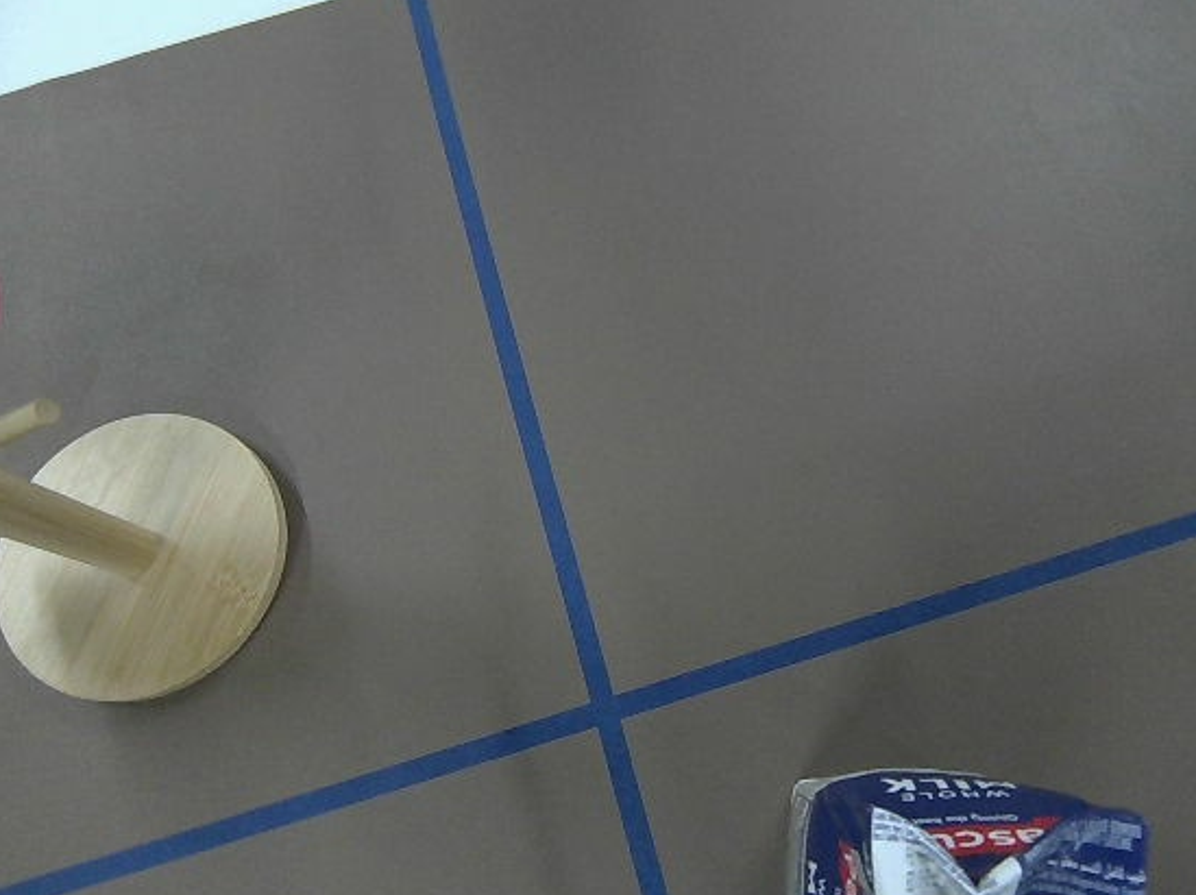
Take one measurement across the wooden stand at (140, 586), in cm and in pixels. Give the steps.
True size ≈ 12.5 cm
Endpoints: (140, 417), (140, 697)
Size in pixels = 697 − 417 = 280 px
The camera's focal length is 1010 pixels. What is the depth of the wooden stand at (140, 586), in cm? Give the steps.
Distance = focal length × true size ÷ size in pixels = 1010 × 12.5 ÷ 280 = 45.1 cm
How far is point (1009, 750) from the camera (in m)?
0.415
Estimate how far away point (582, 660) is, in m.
0.434
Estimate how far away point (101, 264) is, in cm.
50.4
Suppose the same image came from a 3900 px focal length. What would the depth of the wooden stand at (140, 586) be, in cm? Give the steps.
Distance = focal length × true size ÷ size in pixels = 3900 × 12.5 ÷ 280 = 174.1 cm
